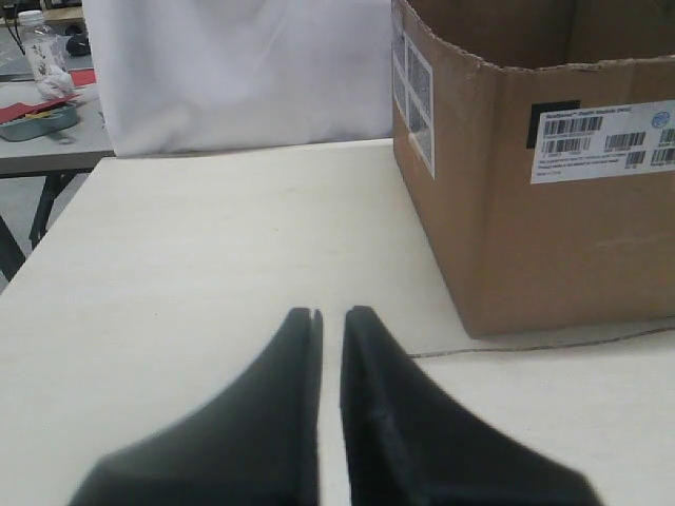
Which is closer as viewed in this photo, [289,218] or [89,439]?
[89,439]

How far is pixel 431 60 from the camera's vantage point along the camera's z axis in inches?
14.06

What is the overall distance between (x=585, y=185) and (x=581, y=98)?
54 mm

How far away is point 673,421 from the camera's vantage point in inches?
11.97

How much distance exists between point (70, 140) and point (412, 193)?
0.519m

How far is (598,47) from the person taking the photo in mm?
525

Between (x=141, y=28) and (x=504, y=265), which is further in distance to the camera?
(x=141, y=28)

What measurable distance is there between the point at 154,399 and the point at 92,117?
0.624 meters

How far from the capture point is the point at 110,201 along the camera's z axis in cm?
58.2

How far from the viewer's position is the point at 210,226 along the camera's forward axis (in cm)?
52.5

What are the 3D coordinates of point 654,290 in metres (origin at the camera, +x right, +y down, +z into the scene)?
(0.213, 0.041, 0.351)

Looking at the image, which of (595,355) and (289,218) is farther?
(289,218)

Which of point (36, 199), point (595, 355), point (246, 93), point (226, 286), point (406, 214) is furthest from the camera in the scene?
point (36, 199)

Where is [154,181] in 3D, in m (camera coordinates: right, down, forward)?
(-0.214, -0.057, 0.616)

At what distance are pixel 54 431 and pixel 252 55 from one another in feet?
1.449

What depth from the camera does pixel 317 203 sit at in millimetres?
548

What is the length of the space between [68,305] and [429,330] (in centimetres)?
29.4

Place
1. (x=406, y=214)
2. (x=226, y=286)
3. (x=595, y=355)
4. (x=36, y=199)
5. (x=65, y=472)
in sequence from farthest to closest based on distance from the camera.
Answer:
1. (x=36, y=199)
2. (x=406, y=214)
3. (x=226, y=286)
4. (x=595, y=355)
5. (x=65, y=472)

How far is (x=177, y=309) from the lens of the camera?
0.418 m

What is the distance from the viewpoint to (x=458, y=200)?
13.67 inches

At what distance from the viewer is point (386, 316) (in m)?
0.395

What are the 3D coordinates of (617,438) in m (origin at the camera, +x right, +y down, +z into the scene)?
(0.160, 0.118, 0.297)

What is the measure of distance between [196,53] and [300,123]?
0.478ft
